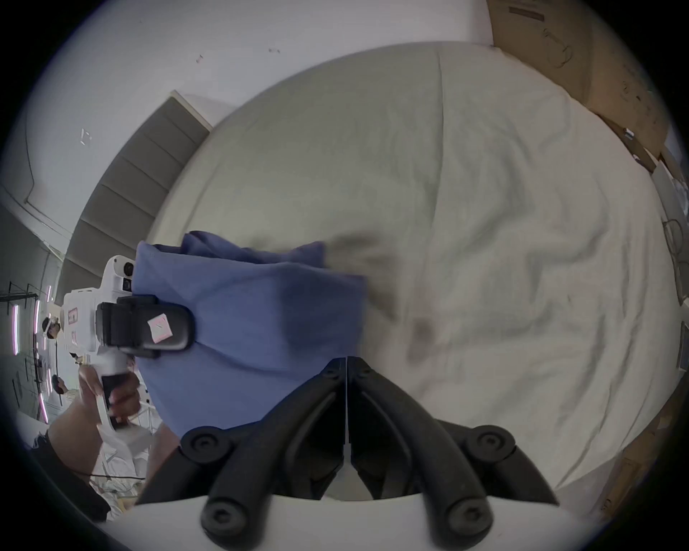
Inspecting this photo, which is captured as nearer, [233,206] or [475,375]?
[475,375]

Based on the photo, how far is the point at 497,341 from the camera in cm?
11.2

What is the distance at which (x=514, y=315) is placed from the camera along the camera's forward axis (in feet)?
0.367

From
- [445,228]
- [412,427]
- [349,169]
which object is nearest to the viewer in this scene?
[412,427]

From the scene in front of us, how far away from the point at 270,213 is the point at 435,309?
21.2 cm

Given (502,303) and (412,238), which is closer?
(502,303)

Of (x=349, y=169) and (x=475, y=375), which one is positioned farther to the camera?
(x=349, y=169)

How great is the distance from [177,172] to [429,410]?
1.205 meters

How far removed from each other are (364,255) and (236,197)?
0.255 metres

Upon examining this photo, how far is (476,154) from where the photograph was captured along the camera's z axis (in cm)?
15.9

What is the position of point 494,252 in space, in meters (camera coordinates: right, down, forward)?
(0.116, -0.018, 0.130)

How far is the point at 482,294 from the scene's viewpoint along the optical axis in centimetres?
12.6

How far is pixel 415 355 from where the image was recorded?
131 mm

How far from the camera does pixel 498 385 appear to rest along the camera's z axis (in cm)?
10.1

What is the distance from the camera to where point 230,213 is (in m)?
0.280

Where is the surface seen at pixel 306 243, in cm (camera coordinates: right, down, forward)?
(-3.8, -3.2, 19.7)

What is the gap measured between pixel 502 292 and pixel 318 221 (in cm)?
17.7

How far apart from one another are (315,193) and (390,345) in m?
0.175

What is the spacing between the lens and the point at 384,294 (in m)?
0.154

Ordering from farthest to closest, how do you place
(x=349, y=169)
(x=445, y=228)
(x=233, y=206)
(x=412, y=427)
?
(x=233, y=206) → (x=349, y=169) → (x=445, y=228) → (x=412, y=427)

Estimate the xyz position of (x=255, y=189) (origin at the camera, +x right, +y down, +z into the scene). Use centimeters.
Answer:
(-13.6, -13.2, 27.4)

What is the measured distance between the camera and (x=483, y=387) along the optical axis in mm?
105

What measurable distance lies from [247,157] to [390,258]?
369mm
